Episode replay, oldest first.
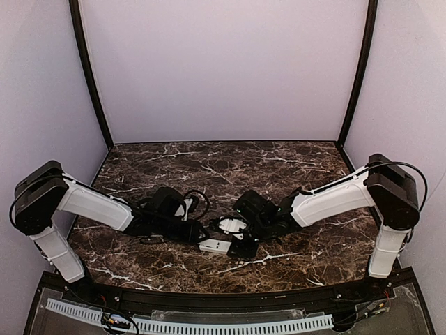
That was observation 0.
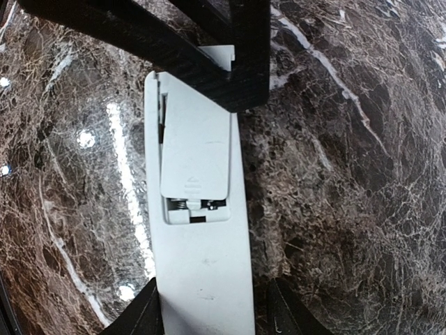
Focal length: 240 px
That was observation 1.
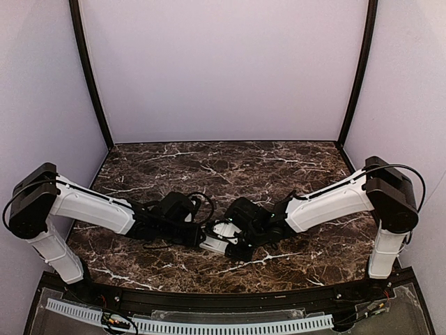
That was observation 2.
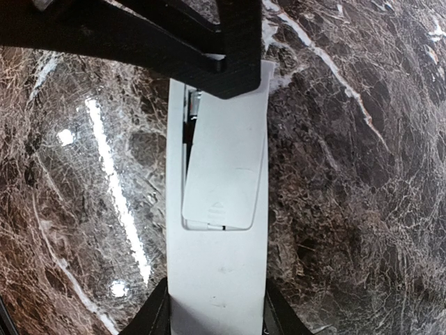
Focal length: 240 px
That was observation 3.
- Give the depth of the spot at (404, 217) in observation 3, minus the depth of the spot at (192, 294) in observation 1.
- 2.4 centimeters
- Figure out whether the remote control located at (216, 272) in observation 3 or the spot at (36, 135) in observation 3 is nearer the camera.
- the remote control located at (216, 272) in observation 3
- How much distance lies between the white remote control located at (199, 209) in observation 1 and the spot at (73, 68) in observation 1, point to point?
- 11.3 centimeters
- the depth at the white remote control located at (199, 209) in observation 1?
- 8.3 centimeters
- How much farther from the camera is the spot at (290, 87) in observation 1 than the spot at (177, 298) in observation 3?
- 3.1 centimeters
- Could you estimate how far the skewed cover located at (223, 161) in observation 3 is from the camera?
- 8.0 centimeters
